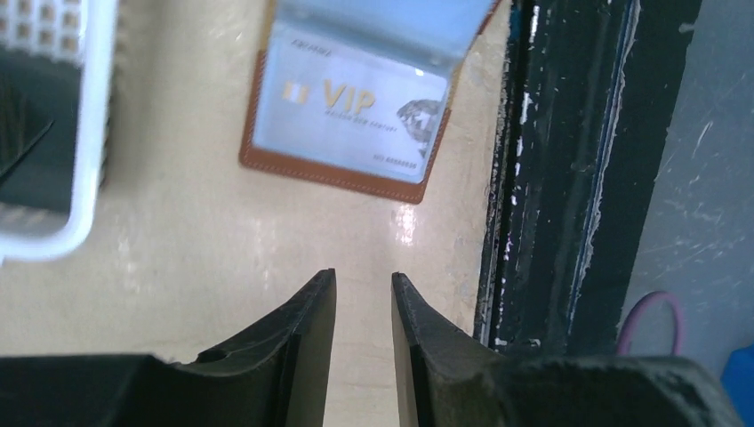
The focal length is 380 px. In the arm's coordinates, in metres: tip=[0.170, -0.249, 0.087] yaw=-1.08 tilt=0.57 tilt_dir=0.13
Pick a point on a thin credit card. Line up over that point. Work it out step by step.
Thin credit card: pixel (352, 106)
Going straight down, the gripper lands at: (337, 217)
Gap right in the image ≈ 0.008 m
Gap up in the image ≈ 0.062 m
Image right, in the arm's axes = (cos(yaw), sin(yaw)) = (cos(-1.08), sin(-1.08)) = (0.471, -0.882)
Image up, in the arm's axes = (-sin(yaw), cos(yaw)) = (0.882, 0.471)
Move = gap right × image right + gap up × image up = 0.008 × (0.471, -0.882) + 0.062 × (0.882, 0.471) = (0.058, 0.022) m
Target = tip + move = (0.170, -0.249) + (0.058, 0.022) = (0.228, -0.227) m
Length of the move = √(0.058² + 0.022²) = 0.062 m
Already lined up (within 0.02 m)? 0.062 ≥ 0.02, so no
